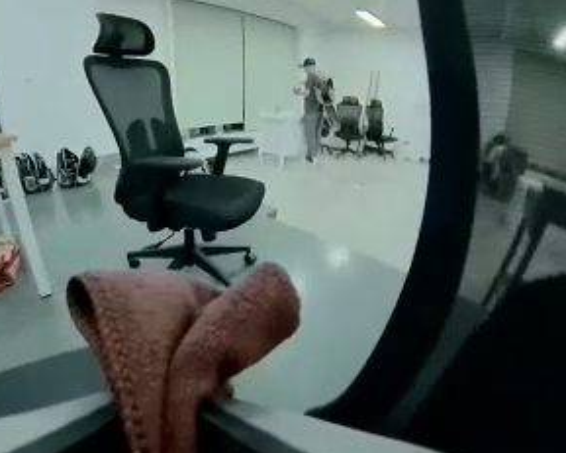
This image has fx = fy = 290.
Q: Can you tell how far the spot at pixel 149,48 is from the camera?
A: 1.14 meters
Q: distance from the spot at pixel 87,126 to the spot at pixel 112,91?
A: 2.64 meters
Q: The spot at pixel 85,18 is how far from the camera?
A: 2.50 meters
